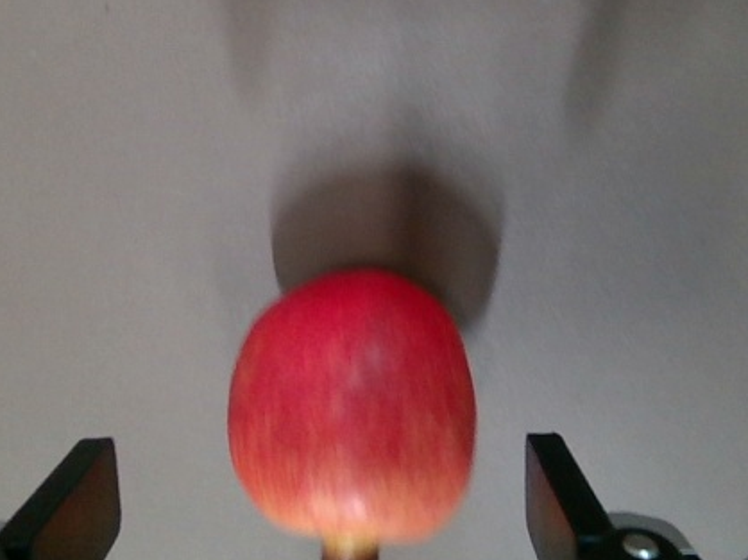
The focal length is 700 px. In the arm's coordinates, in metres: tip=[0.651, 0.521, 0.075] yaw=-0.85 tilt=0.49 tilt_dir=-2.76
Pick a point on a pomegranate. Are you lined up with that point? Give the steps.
Pomegranate: at (351, 389)
Where the gripper would land: (329, 423)
Gap right in the image: about 0.004 m
Gap up in the image: about 0.005 m
Image right, in the arm's axes = (cos(yaw), sin(yaw)) = (cos(-0.85), sin(-0.85)) = (0.660, -0.751)
Image up, in the arm's axes = (-sin(yaw), cos(yaw)) = (0.751, 0.660)
Move = gap right * image right + gap up * image up = 0.004 * (0.660, -0.751) + 0.005 * (0.751, 0.660) = (0.006, 0.000) m
Goal = tip + move = (0.651, 0.521) + (0.006, 0.000) = (0.657, 0.521) m
Length of the move = sqrt(0.006^2 + 0.000^2) = 0.006 m
Lined up (within 0.02 m)? 0.006 < 0.02, so yes
